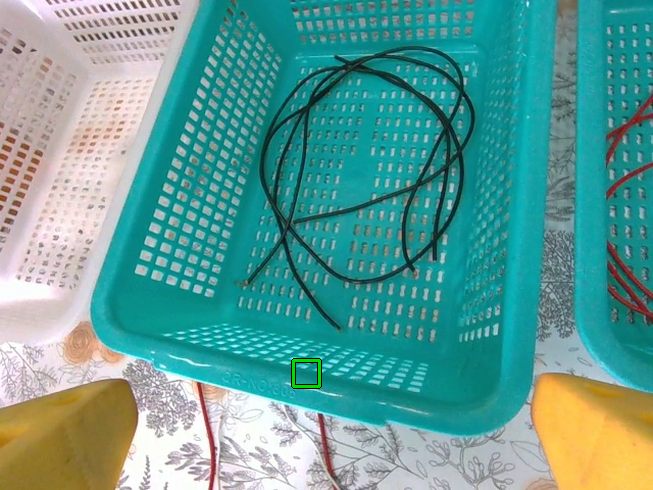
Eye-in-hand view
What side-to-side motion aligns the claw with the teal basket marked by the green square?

13 mm left

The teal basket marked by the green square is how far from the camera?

About 211 mm

